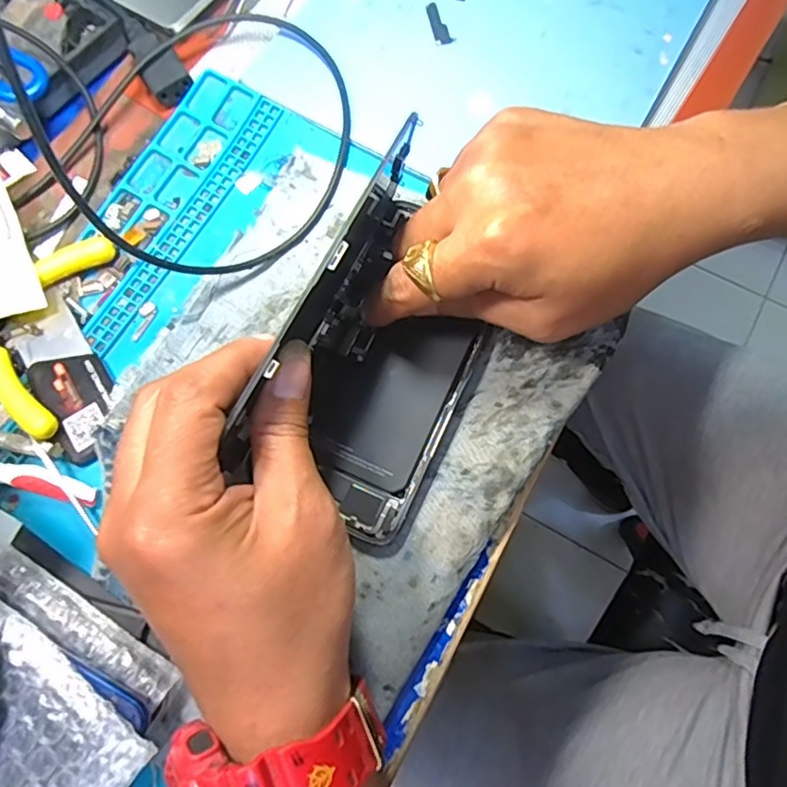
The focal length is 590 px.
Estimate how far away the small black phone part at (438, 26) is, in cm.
34.4
